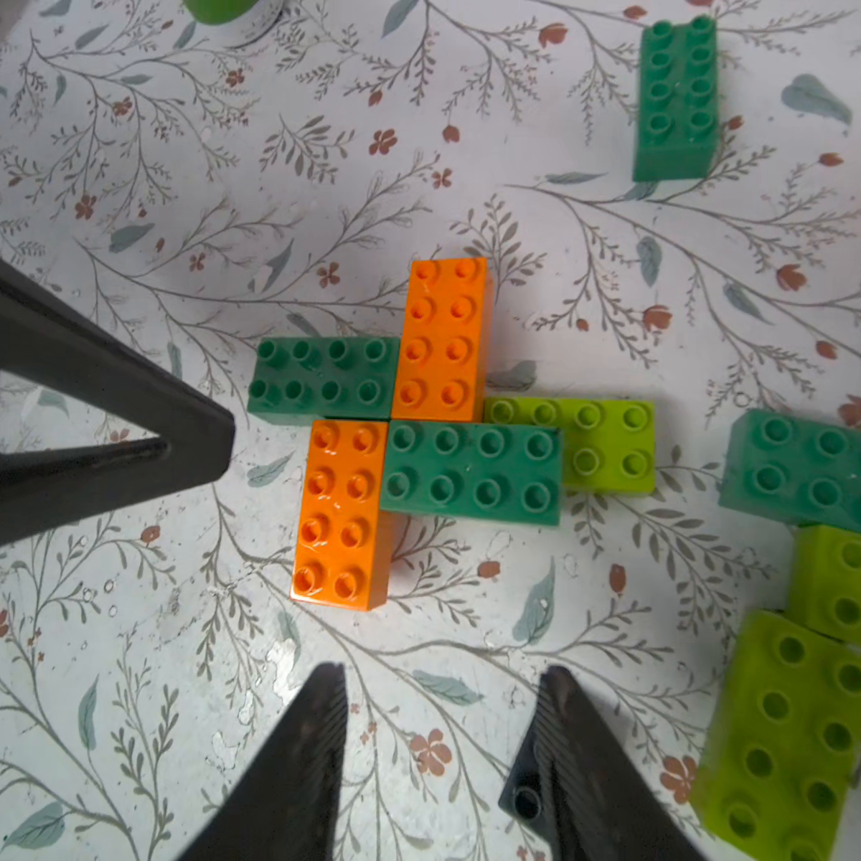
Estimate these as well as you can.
If the wrist camera were aimed at the lime brick at 606,428, which way should it pan to aim at the green brick at 807,473, left or right? -> right
Reading the objects left to right like words in a sentence, does the lime brick at 606,428 come before or after the green brick at 807,473? -> before
